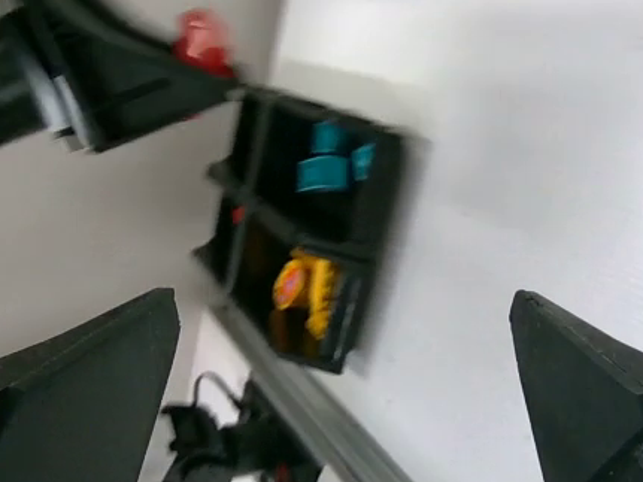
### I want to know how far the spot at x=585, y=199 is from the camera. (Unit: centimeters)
About 38 centimeters.

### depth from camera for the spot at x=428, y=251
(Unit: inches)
The camera is 20 inches from the spot at x=428, y=251.

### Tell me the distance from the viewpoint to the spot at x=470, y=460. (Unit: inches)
18 inches.

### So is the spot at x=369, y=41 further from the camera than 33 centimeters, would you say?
Yes

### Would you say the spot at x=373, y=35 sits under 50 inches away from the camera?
Yes

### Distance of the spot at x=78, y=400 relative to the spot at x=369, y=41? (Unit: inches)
About 22 inches, straight-line.

